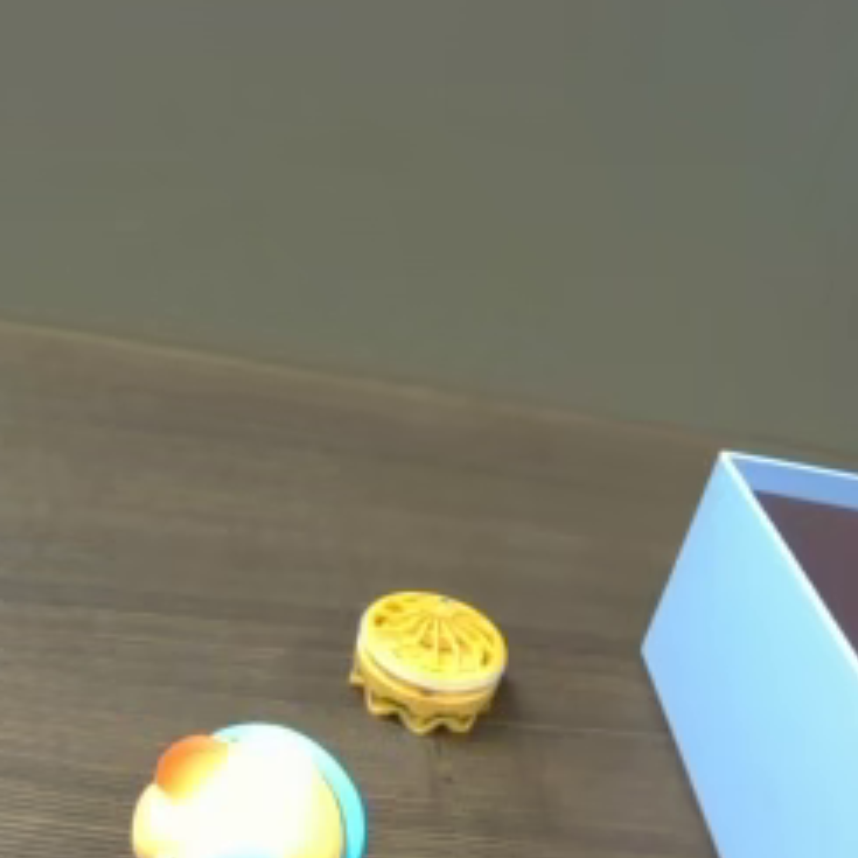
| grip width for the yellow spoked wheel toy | 1.9 in |
